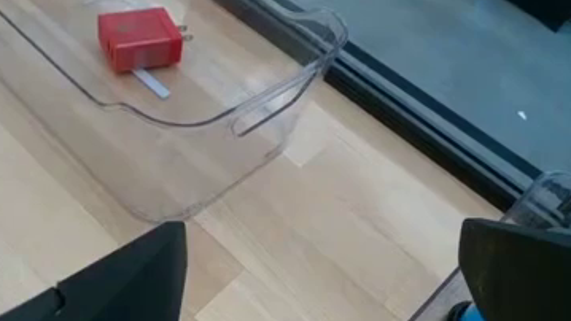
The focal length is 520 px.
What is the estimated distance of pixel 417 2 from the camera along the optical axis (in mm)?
2522

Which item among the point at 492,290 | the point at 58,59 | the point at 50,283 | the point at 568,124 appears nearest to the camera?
the point at 492,290

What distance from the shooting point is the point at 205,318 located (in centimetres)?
30.3

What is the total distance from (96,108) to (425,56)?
6.670ft

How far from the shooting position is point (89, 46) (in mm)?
425

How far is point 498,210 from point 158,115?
28.4cm

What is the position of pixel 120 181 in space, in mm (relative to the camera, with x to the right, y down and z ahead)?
(-112, 14, 349)

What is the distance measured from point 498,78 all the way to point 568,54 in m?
0.587

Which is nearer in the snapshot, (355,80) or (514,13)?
(355,80)

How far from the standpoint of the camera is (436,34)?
93.54 inches

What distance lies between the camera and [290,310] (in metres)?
0.321

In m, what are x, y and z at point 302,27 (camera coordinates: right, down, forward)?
(0.016, -0.127, 0.493)

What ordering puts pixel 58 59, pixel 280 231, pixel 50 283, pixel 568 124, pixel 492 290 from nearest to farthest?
1. pixel 492 290
2. pixel 50 283
3. pixel 280 231
4. pixel 58 59
5. pixel 568 124

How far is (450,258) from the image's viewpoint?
1.243ft

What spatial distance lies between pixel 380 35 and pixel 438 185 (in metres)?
1.926

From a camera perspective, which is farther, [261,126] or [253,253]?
[261,126]

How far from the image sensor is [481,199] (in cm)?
42.6

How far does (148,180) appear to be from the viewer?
1.165ft

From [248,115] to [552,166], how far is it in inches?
73.21

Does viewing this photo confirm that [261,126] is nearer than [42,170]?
No

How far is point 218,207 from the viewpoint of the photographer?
1.170 feet

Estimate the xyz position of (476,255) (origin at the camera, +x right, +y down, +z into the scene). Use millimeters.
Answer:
(37, 18, 101)

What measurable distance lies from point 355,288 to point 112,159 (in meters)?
0.188
